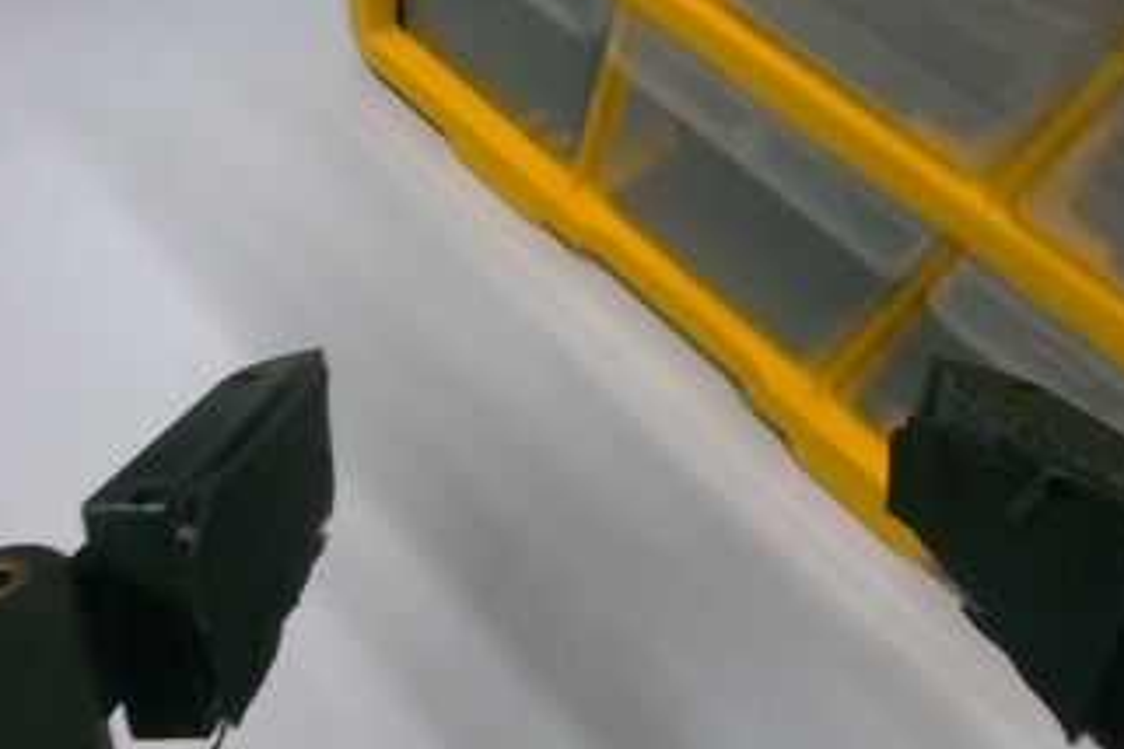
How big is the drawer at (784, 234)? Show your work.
True size: about 10.8 cm
Edge pixels: (616, 108), (877, 304)
Apparent size = sqrt((877 - 616)^2 + (304 - 108)^2) = 326 px
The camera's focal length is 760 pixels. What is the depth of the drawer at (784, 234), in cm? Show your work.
Depth = focal length * true size / apparent size = 760 * 10.8 / 326 = 25.2 cm
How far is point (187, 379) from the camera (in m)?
0.262
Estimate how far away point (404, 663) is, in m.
0.224
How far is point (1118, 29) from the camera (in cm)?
15.3
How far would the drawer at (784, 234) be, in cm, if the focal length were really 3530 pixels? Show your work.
Depth = focal length * true size / apparent size = 3530 * 10.8 / 326 = 116.9 cm
